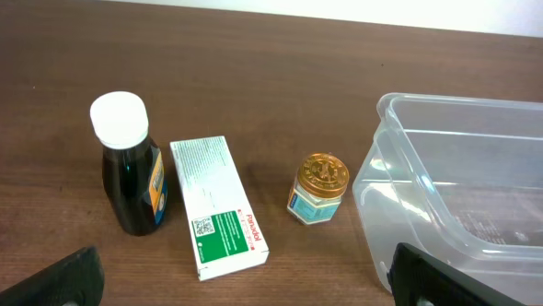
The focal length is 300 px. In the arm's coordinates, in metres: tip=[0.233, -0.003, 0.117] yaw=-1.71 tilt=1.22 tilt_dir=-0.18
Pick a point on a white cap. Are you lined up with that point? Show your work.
White cap: at (118, 110)
Spot straight below the gripper: below the image
Offset right in the image ≈ -0.073 m
Offset up in the image ≈ 0.097 m
Image right, in the arm's axes = (cos(yaw), sin(yaw)) = (cos(-1.71), sin(-1.71)) = (-0.139, -0.990)
Image up, in the arm's axes = (-sin(yaw), cos(yaw)) = (0.990, -0.139)
Move = offset right · image right + offset up · image up = -0.073 · (-0.139, -0.990) + 0.097 · (0.990, -0.139) = (0.106, 0.059) m
Goal = tip + move = (0.233, -0.003) + (0.106, 0.059) = (0.339, 0.056) m
Length of the move = √(0.106² + 0.059²) = 0.121 m
Lined up (within 0.02 m)? 0.121 ≥ 0.02, so no
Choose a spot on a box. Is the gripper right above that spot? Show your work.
Box: at (231, 250)
Spot straight below the gripper: below the image
Offset right in the image ≈ -0.001 m
Offset up in the image ≈ 0.055 m
Image right, in the arm's axes = (cos(yaw), sin(yaw)) = (cos(-1.71), sin(-1.71)) = (-0.139, -0.990)
Image up, in the arm's axes = (-sin(yaw), cos(yaw)) = (0.990, -0.139)
Move = offset right · image right + offset up · image up = -0.001 · (-0.139, -0.990) + 0.055 · (0.990, -0.139) = (0.055, -0.007) m
Goal = tip + move = (0.233, -0.003) + (0.055, -0.007) = (0.288, -0.010) m
Length of the move = √(0.055² + (-0.007)²) = 0.055 m
Lined up (within 0.02 m)? 0.055 ≥ 0.02, so no
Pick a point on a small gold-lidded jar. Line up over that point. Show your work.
Small gold-lidded jar: at (320, 182)
Spot straight below the gripper: below the image
Offset right in the image ≈ 0.064 m
Offset up in the image ≈ 0.102 m
Image right, in the arm's axes = (cos(yaw), sin(yaw)) = (cos(-1.71), sin(-1.71)) = (-0.139, -0.990)
Image up, in the arm's axes = (-sin(yaw), cos(yaw)) = (0.990, -0.139)
Move = offset right · image right + offset up · image up = 0.064 · (-0.139, -0.990) + 0.102 · (0.990, -0.139) = (0.092, -0.078) m
Goal = tip + move = (0.233, -0.003) + (0.092, -0.078) = (0.325, -0.081) m
Length of the move = √(0.092² + (-0.078)²) = 0.121 m
Lined up already (within 0.02 m)? 0.121 ≥ 0.02, so no
